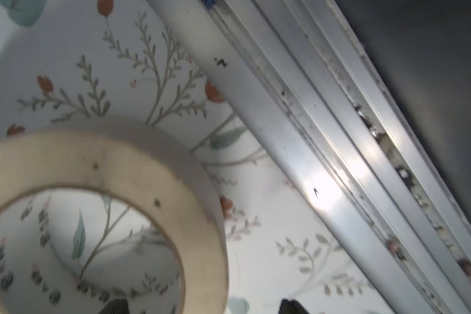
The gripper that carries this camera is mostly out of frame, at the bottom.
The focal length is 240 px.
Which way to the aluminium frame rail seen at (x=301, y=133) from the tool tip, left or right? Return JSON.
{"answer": "right"}
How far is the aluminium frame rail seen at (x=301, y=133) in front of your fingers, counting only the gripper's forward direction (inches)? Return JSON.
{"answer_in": 2.8}
